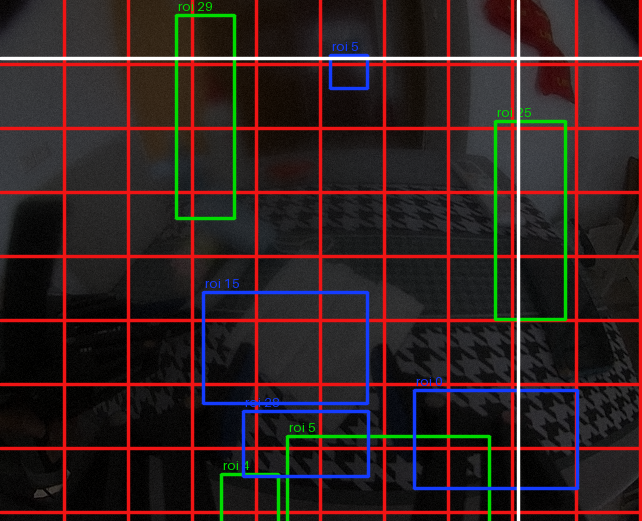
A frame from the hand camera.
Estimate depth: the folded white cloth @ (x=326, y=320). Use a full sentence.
The camera depth at the folded white cloth @ (x=326, y=320) is 20.2 cm.
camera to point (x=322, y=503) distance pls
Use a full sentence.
The estimated depth of point (x=322, y=503) from the camera is 10.3 cm.
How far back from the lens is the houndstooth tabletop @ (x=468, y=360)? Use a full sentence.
The picture puts the houndstooth tabletop @ (x=468, y=360) at a depth of 16.2 cm.
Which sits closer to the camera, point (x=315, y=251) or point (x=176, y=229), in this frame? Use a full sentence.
Between point (x=315, y=251) and point (x=176, y=229), the one closer to the camera is point (x=315, y=251).
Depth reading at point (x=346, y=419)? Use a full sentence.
Point (x=346, y=419) sits 14.3 cm from the camera.
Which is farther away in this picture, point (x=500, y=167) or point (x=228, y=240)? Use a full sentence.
In terms of distance to the camera, between point (x=500, y=167) and point (x=228, y=240) the larger belongs to point (x=500, y=167).
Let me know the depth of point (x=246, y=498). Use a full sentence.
Point (x=246, y=498) lies at roughly 10.6 cm from the camera.
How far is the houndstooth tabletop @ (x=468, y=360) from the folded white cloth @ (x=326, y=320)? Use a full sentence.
Going straight from the houndstooth tabletop @ (x=468, y=360) to the folded white cloth @ (x=326, y=320) covers 11.1 cm.
